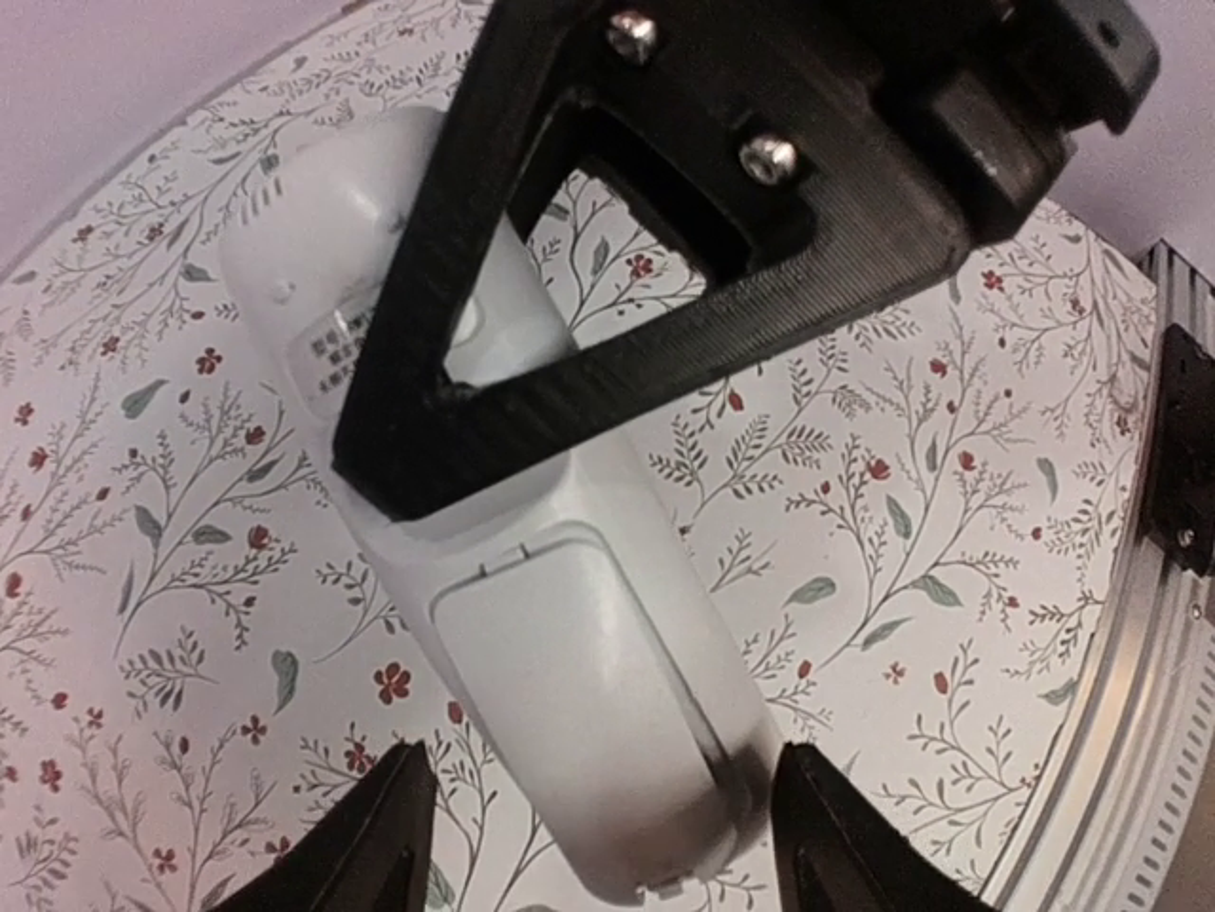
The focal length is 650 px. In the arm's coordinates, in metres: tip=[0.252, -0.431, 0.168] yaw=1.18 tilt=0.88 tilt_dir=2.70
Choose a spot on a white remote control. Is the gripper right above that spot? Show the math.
White remote control: pixel (570, 665)
Going straight down, the gripper lands at: (604, 782)
Error right in the image ≈ -0.006 m
Error up in the image ≈ 0.017 m
Image right, in the arm's axes = (cos(yaw), sin(yaw)) = (cos(1.18), sin(1.18)) = (0.381, 0.925)
Image up, in the arm's axes = (-sin(yaw), cos(yaw)) = (-0.925, 0.381)
Move = error right * image right + error up * image up = -0.006 * (0.381, 0.925) + 0.017 * (-0.925, 0.381) = (-0.018, 0.001) m
Target = tip + move = (0.252, -0.431) + (-0.018, 0.001) = (0.234, -0.430) m
Length of the move = sqrt((-0.018)^2 + 0.001^2) = 0.018 m
Lined up (within 0.02 m)? 0.018 < 0.02, so yes
